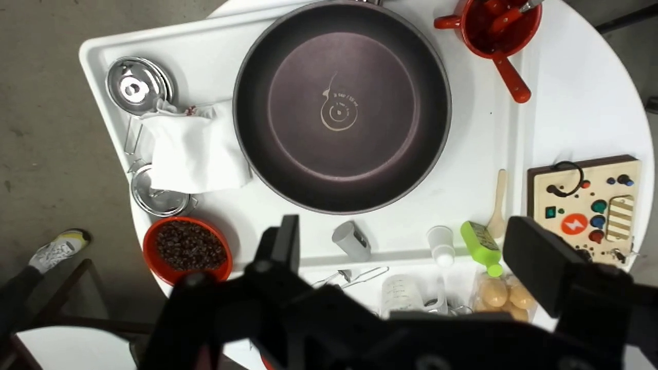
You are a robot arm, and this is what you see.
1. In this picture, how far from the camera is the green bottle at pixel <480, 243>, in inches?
around 22.6 inches
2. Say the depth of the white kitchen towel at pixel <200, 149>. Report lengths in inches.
around 23.5 inches
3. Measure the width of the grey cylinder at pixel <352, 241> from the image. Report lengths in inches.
around 1.8 inches
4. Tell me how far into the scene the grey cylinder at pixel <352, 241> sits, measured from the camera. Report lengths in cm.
around 64.3 centimetres
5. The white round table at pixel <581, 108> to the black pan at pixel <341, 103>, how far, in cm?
around 35.7 centimetres
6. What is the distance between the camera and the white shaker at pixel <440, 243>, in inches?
around 24.4 inches
